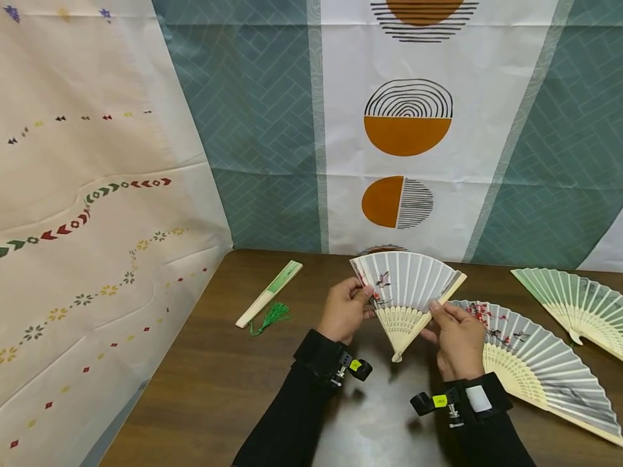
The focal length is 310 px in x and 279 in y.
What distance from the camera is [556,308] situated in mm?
585

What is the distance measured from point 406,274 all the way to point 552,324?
1.109 feet

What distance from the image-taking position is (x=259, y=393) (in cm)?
54.7

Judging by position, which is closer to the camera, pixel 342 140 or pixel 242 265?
pixel 342 140

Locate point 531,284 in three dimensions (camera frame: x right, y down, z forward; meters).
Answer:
(0.497, 0.128, 0.646)

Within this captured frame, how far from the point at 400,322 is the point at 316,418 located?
202 mm

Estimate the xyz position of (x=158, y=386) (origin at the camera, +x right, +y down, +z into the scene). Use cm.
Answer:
(-27.0, 30.4, 57.8)

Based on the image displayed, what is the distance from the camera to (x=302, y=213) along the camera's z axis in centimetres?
70.3

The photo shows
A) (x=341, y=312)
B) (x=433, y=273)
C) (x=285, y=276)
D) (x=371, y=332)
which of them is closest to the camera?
(x=341, y=312)

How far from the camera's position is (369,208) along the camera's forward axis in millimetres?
664

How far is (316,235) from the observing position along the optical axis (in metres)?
0.748

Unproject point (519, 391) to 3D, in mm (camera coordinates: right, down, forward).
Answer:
(344, 290, 473)

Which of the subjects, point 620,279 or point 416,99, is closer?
point 416,99

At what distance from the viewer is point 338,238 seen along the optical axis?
2.438ft

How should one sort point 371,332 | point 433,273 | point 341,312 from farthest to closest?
point 371,332 → point 433,273 → point 341,312

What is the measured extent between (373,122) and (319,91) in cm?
11.0

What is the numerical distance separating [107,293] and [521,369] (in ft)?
2.503

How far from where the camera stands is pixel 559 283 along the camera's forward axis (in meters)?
0.631

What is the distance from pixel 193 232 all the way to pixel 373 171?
18.11 inches

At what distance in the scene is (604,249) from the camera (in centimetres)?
61.5

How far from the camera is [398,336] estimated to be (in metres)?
0.499

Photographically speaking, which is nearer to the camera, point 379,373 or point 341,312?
point 341,312

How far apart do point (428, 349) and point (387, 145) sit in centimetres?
43.3
